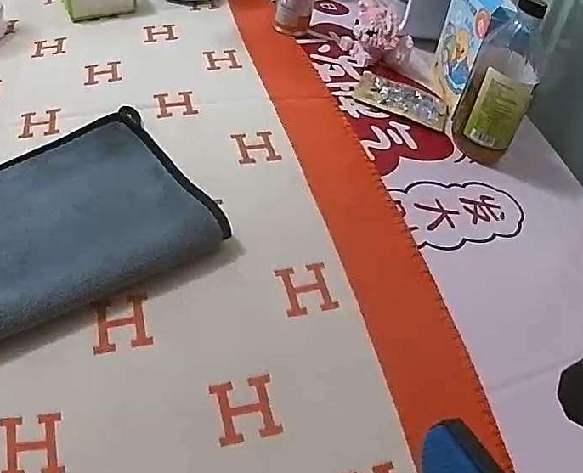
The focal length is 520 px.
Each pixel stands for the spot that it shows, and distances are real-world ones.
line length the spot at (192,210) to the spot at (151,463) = 203 mm.
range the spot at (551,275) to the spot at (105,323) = 426 mm.
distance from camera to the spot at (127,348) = 358 mm.
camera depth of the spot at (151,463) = 308 mm.
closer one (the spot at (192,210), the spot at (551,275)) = The spot at (192,210).
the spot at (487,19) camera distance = 529 mm.
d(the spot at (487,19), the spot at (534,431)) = 426 mm.
